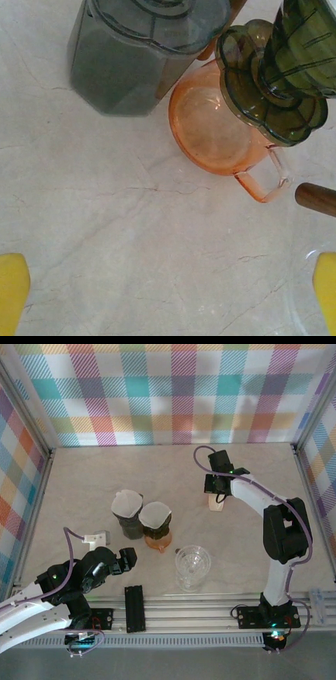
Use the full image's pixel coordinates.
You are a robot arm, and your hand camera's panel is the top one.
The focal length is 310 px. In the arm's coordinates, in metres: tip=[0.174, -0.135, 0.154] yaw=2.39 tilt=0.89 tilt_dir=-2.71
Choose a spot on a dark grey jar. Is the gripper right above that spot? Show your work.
Dark grey jar: pixel (115, 68)
Where the gripper would land: (84, 267)
Gap right in the picture: about -0.003 m
Gap up in the picture: about 0.120 m
Picture right, in the arm's axes = (cos(yaw), sin(yaw)) = (cos(2.39), sin(2.39)) = (-0.731, 0.683)
Picture up, in the arm's axes = (-sin(yaw), cos(yaw)) = (-0.683, -0.731)
Move = gap right * picture right + gap up * picture up = -0.003 * (-0.731, 0.683) + 0.120 * (-0.683, -0.731) = (-0.080, -0.090) m
Target = tip + move = (0.174, -0.135) + (-0.080, -0.090) = (0.094, -0.225) m
Distance to move = sqrt((-0.080)^2 + (-0.090)^2) = 0.120 m
Lined up (within 0.02 m)? 0.120 >= 0.02, so no
